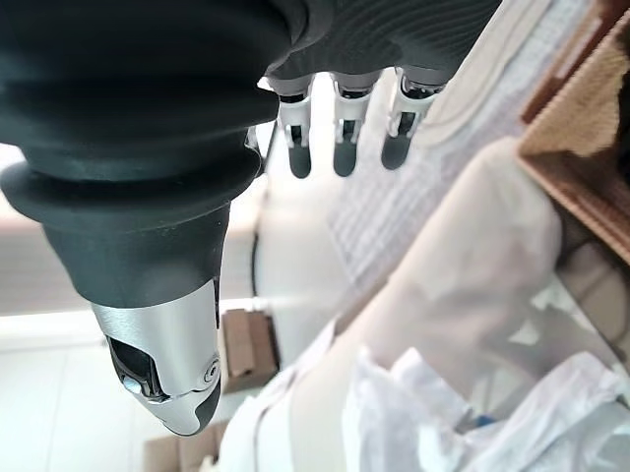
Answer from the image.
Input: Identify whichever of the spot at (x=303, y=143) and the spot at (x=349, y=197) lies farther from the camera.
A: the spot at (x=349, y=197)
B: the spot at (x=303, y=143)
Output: A
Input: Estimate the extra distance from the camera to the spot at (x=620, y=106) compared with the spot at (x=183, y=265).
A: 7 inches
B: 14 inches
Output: B
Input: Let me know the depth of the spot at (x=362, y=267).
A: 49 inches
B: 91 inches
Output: A
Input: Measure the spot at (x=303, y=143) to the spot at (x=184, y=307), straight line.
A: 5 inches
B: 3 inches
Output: A
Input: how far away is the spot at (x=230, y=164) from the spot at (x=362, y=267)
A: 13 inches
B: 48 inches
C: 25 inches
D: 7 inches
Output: B
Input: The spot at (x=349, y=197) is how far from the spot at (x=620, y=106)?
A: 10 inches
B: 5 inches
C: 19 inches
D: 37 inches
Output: D
